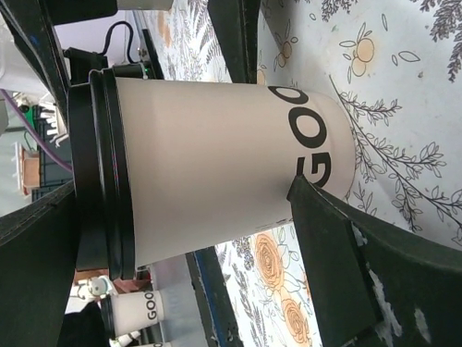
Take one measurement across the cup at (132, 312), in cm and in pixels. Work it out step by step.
Physical span: about 7.5 cm
Opposite edges: (128, 294), (137, 330)
Apparent span = sqrt((137 - 128)^2 + (330 - 294)^2) = 37 px
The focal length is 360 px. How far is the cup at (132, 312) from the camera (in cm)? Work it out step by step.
Depth = focal length * physical span / apparent span = 360 * 7.5 / 37 = 73.0 cm
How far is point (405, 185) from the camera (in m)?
0.138
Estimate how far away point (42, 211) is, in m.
0.105
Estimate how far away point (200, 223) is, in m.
0.134
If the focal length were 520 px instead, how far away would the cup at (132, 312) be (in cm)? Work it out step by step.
Depth = focal length * physical span / apparent span = 520 * 7.5 / 37 = 105.4 cm
